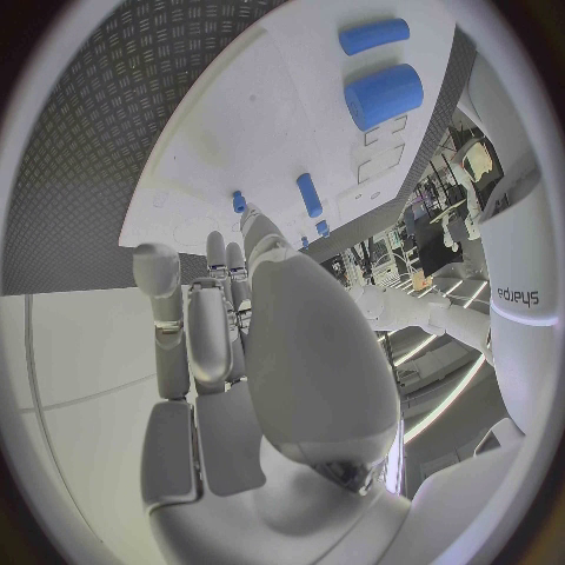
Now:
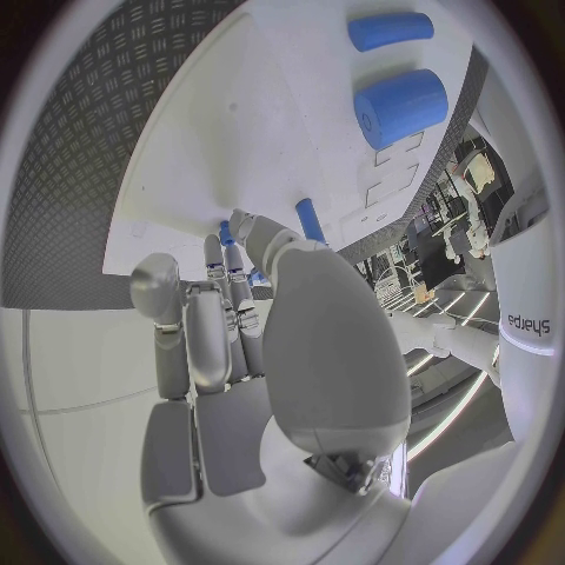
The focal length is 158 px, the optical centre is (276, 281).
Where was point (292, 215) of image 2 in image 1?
[294, 188]
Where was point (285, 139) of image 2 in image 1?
[290, 123]
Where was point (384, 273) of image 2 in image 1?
[381, 258]
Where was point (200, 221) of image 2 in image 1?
[217, 191]
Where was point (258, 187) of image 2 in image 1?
[267, 162]
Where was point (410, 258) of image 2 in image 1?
[408, 244]
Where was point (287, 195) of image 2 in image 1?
[290, 170]
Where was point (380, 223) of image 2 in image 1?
[375, 201]
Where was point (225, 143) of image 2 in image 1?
[244, 124]
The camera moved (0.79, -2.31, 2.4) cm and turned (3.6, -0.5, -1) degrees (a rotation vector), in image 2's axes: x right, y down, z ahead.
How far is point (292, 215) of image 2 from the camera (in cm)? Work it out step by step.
Match in image 1: (294, 188)
Lens distortion: too large to triangulate
Depth by eye ~ 15.9 cm
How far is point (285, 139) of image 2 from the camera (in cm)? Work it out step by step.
Match in image 1: (290, 123)
Lens distortion: too large to triangulate
Depth by eye ~ 8.4 cm
